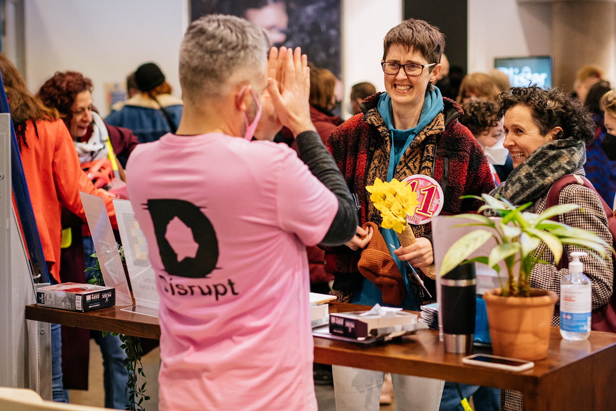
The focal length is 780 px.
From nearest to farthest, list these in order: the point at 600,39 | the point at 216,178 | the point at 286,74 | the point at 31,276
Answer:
1. the point at 216,178
2. the point at 286,74
3. the point at 31,276
4. the point at 600,39

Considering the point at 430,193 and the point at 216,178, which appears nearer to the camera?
the point at 216,178

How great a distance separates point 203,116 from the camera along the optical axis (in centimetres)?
149

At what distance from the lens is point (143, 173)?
1526mm

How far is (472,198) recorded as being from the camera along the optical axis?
2477 millimetres

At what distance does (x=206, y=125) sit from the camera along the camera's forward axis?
4.90 feet

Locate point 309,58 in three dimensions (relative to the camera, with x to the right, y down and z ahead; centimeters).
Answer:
(1, -149, 798)

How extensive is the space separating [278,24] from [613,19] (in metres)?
3.49

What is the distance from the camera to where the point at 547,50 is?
8317mm

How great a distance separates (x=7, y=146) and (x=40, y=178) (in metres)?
1.20

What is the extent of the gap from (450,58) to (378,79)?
0.91 metres

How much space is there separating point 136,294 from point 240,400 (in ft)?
3.12

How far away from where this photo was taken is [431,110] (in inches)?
95.1

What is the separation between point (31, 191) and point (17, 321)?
1154mm

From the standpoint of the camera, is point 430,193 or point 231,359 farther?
point 430,193

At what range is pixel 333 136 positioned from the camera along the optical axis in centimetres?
257

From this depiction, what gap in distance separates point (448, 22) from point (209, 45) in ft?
23.4

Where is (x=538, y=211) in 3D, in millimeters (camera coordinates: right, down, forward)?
(661, 16, 2223)

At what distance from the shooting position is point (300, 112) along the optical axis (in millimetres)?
1669

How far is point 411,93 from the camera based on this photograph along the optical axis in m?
2.38

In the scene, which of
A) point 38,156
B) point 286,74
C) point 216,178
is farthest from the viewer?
point 38,156

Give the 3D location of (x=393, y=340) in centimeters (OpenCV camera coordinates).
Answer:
(21, 33, 189)

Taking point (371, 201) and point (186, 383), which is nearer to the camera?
point (186, 383)
